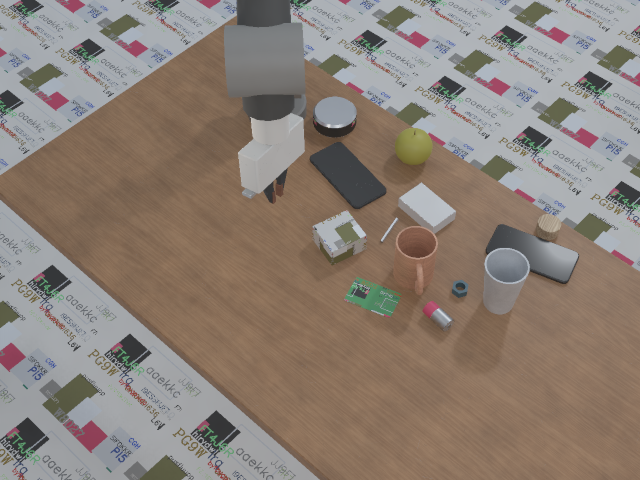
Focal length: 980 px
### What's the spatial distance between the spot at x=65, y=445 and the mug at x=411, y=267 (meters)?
1.22 m

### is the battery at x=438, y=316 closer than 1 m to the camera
No

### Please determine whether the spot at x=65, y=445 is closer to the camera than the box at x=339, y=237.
No

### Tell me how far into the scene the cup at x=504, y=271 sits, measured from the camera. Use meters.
1.65 m

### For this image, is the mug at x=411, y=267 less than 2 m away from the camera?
Yes

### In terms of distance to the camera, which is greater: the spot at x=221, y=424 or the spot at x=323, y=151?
The spot at x=221, y=424

